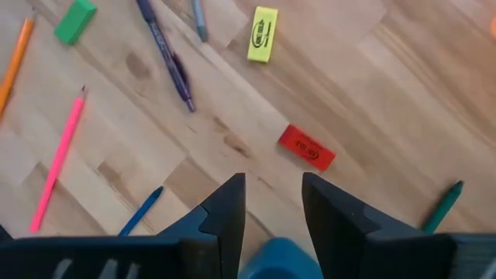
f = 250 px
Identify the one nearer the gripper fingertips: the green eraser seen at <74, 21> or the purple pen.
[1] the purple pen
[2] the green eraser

[1]

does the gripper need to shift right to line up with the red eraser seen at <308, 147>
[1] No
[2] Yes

[2]

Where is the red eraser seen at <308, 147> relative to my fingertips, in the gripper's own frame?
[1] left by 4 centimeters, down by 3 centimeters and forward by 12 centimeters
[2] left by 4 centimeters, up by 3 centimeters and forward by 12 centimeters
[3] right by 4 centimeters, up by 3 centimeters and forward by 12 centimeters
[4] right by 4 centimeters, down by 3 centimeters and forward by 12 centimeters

[4]

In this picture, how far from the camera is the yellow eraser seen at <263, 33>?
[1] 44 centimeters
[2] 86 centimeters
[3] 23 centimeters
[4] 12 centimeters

[3]

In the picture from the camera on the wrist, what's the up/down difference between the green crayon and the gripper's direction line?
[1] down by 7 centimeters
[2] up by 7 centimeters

[1]

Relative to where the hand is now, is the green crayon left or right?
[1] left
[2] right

[2]

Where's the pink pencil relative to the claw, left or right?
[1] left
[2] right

[1]

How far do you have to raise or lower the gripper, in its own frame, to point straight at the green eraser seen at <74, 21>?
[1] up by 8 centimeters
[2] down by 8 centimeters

[1]

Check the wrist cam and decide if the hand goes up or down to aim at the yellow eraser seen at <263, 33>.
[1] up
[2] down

[1]

